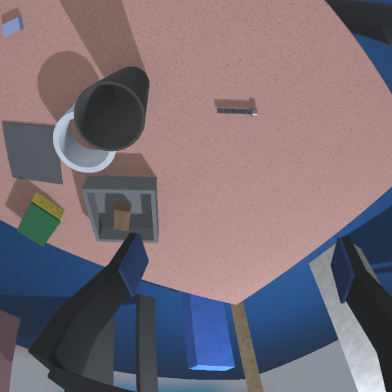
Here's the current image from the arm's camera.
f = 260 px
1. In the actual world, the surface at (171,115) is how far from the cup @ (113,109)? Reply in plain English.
In the real scene, the surface at (171,115) and the cup @ (113,109) are separated by 8.6 centimeters, point to point.
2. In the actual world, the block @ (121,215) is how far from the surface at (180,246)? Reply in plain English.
In the real scene, the block @ (121,215) and the surface at (180,246) are separated by 15.5 centimeters, point to point.
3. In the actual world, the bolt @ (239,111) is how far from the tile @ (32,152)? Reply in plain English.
In the real scene, the bolt @ (239,111) and the tile @ (32,152) are separated by 34.1 centimeters, point to point.
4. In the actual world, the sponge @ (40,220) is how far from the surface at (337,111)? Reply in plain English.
In the real scene, the sponge @ (40,220) and the surface at (337,111) are separated by 55.2 centimeters, point to point.
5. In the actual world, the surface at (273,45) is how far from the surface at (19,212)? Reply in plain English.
In the real scene, the surface at (273,45) and the surface at (19,212) are separated by 55.0 centimeters, point to point.
